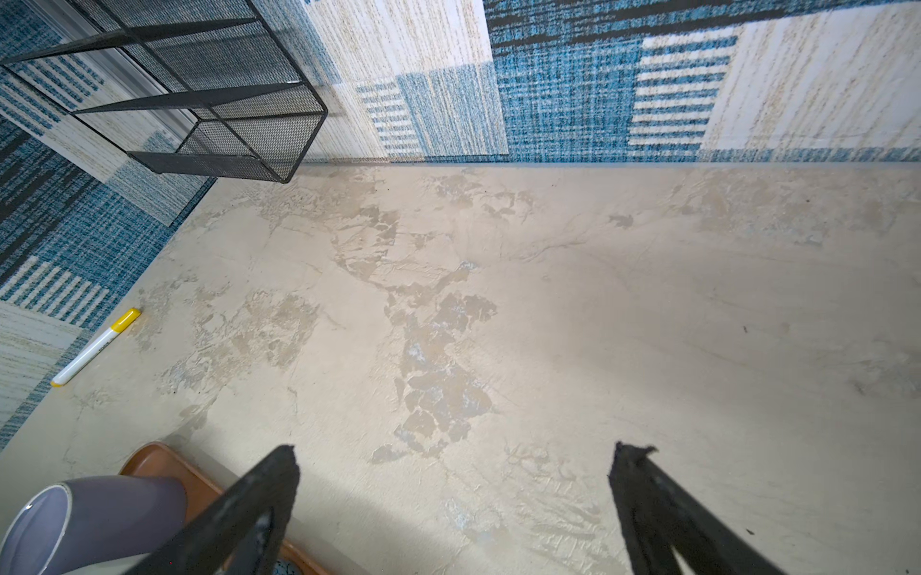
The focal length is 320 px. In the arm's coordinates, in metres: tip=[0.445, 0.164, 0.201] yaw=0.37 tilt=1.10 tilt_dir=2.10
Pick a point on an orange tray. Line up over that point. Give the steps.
Orange tray: pixel (155, 460)
Spot straight below the gripper: (527, 499)
Error right in the image ≈ -0.401 m
Error up in the image ≈ 0.044 m
Image right, in the arm's axes = (cos(yaw), sin(yaw)) = (cos(0.37), sin(0.37)) = (0.932, 0.362)
Image up, in the arm's axes = (-sin(yaw), cos(yaw)) = (-0.362, 0.932)
Move = error right × image right + error up × image up = -0.401 × (0.932, 0.362) + 0.044 × (-0.362, 0.932) = (-0.390, -0.104) m
New position = tip + move = (0.445, 0.164) + (-0.390, -0.104) = (0.055, 0.060) m
Distance to move = √((-0.390)² + (-0.104)²) = 0.404 m
Lined up before moving (within 0.02 m)? 0.404 ≥ 0.02, so no
